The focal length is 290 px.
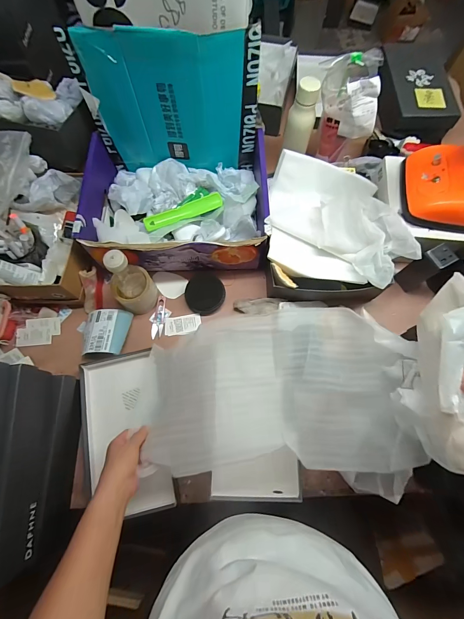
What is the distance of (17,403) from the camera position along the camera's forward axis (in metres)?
0.46

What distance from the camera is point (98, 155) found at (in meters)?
0.69

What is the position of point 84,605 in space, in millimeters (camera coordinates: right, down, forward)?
(-161, 323, 314)

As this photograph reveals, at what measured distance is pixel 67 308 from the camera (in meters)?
0.70

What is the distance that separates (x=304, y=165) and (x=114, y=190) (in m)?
0.45

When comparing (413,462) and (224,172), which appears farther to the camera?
(224,172)

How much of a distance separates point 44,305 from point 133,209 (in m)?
0.32

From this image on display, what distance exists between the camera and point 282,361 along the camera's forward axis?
506 millimetres

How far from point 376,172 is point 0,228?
36.20 inches

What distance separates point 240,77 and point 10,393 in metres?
0.69

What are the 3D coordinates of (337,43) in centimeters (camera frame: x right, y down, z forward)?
(72.7, -183.4, 199.0)

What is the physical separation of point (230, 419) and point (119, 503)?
0.20 m

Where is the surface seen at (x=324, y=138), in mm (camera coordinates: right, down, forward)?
(225, -418, 703)

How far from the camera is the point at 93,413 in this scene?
60.9cm

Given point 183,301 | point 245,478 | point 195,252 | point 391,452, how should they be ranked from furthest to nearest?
point 183,301 > point 195,252 > point 245,478 > point 391,452

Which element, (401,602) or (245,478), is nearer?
(245,478)

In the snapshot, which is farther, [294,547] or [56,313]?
[56,313]

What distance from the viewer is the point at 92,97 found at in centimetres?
60.4

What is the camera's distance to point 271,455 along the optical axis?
1.580 ft

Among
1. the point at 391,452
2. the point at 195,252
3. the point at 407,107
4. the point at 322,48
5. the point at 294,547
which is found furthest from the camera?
the point at 322,48

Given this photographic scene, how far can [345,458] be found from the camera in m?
0.46

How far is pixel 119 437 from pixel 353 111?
2.652ft

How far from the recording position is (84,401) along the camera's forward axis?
593 millimetres
